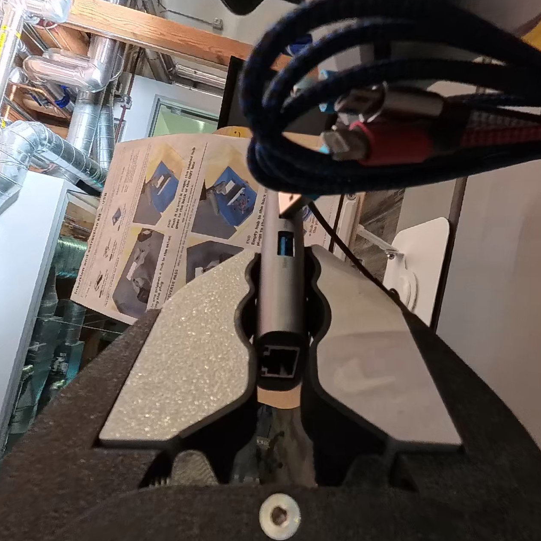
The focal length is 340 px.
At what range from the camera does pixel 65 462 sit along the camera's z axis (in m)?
0.060

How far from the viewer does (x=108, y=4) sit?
2714mm

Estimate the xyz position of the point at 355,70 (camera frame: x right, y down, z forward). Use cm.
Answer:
(1.7, -4.0, 6.9)

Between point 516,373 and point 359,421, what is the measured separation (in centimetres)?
29.1

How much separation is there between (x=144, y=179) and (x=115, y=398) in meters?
0.516

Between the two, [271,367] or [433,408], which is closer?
[433,408]

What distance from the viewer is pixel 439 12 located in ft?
0.208

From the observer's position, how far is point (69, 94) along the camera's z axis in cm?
341.2

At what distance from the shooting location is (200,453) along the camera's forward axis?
6.1 cm

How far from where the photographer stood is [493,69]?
0.069 meters

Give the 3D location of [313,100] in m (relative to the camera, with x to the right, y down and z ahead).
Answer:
(0.009, -0.034, 0.070)

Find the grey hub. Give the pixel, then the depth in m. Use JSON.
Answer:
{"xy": [280, 282], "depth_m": 0.100}

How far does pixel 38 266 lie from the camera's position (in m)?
2.603

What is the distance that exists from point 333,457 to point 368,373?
0.019 meters

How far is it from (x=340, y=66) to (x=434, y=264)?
1.306ft

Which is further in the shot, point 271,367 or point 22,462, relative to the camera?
point 271,367

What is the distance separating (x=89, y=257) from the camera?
591 mm
